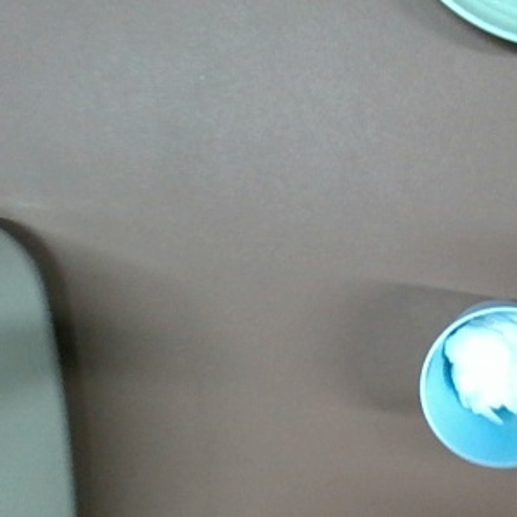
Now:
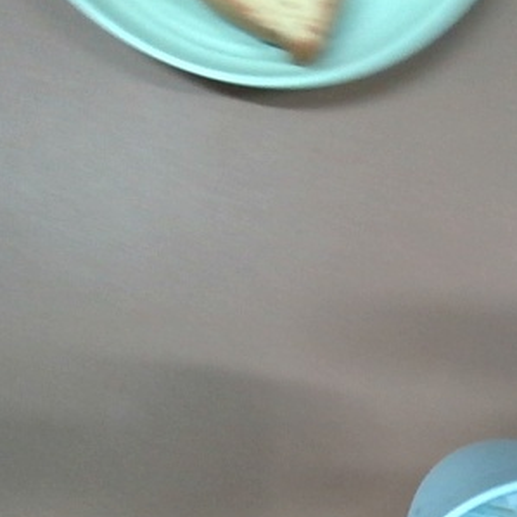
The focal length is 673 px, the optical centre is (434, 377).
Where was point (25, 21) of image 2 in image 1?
[375, 2]
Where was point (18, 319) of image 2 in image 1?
[354, 234]
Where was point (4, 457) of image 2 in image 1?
[337, 340]
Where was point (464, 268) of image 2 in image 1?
out of view
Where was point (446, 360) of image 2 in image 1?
out of view
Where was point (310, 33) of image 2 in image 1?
out of view
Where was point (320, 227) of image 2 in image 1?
out of view
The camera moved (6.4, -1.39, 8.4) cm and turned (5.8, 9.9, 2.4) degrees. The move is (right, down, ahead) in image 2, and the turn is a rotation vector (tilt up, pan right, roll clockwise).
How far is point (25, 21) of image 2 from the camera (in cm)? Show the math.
Same point in image 1: (375, 2)
Lens distortion: too large to triangulate
Estimated depth ~ 25.9 cm
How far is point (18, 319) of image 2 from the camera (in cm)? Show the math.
Same point in image 1: (354, 234)
Lens distortion: small
Corrected for the turn = (354, 234) rotated by (-5.8, -9.9, -2.4) degrees = (230, 306)
Shift in x = 230 - 18 = 212 px
Pixels from centre = 230 - 434 = -204 px
Depth = (focal length * move right - pixels from centre * move ahead) / shift = (673 * 6.4 - (-204) * 8.4) / 212 = (4307.2 - (-1713.6)) / 212 = 6020.8 / 212 = 28.4 cm
